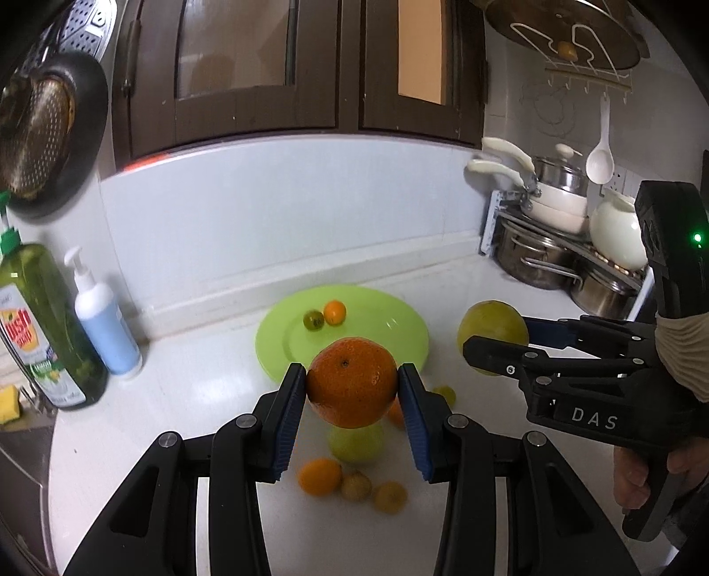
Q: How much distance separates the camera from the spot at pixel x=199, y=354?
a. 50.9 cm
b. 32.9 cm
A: b. 32.9 cm
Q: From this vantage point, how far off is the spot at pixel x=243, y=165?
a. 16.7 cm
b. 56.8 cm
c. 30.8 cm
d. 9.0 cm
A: c. 30.8 cm
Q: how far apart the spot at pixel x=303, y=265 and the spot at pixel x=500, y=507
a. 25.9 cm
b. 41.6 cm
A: b. 41.6 cm
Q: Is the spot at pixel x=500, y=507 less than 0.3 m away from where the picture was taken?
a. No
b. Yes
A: b. Yes
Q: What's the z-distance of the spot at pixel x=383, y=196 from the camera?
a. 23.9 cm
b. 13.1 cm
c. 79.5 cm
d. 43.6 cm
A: d. 43.6 cm
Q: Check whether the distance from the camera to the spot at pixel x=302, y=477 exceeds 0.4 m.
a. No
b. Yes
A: a. No
